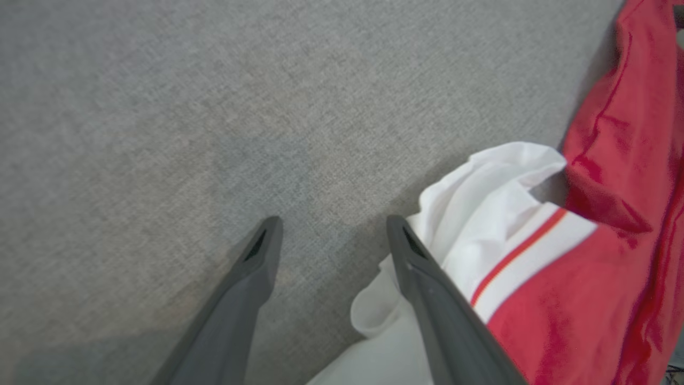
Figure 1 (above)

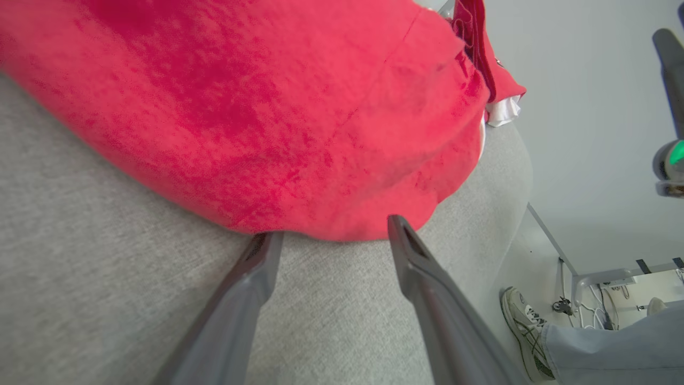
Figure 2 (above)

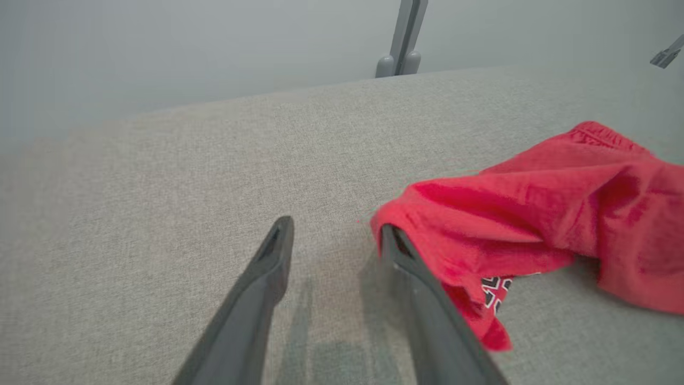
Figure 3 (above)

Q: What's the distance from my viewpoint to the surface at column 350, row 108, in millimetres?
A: 292
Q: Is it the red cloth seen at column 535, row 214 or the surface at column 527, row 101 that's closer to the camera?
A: red cloth seen at column 535, row 214
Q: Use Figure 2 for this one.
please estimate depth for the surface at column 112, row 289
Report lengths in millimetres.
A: 85
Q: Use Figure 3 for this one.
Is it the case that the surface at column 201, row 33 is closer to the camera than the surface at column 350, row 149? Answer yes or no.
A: no
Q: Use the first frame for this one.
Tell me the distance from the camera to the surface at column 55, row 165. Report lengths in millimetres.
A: 78
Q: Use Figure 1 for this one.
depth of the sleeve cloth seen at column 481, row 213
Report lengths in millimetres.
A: 98
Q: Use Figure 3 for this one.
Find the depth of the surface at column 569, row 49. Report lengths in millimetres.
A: 715
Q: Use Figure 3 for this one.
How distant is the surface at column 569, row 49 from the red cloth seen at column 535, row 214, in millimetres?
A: 903
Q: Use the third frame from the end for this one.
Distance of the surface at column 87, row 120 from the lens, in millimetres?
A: 82
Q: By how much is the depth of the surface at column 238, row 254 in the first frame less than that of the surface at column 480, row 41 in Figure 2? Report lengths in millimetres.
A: 145
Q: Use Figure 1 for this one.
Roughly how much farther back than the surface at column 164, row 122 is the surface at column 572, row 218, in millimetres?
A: 20
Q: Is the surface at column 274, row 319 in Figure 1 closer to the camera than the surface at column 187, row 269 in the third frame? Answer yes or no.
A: yes
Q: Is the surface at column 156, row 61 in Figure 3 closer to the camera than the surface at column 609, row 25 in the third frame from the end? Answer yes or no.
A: no
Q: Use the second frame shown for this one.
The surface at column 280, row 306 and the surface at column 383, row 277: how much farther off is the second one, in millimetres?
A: 38
